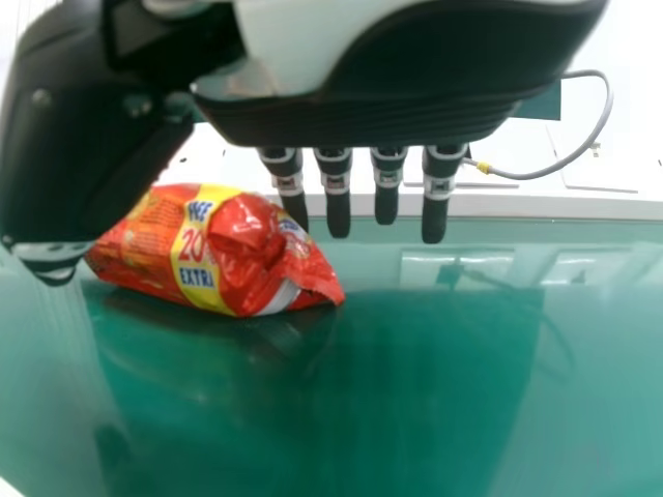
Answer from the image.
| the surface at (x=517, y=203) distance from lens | 10.2 in |
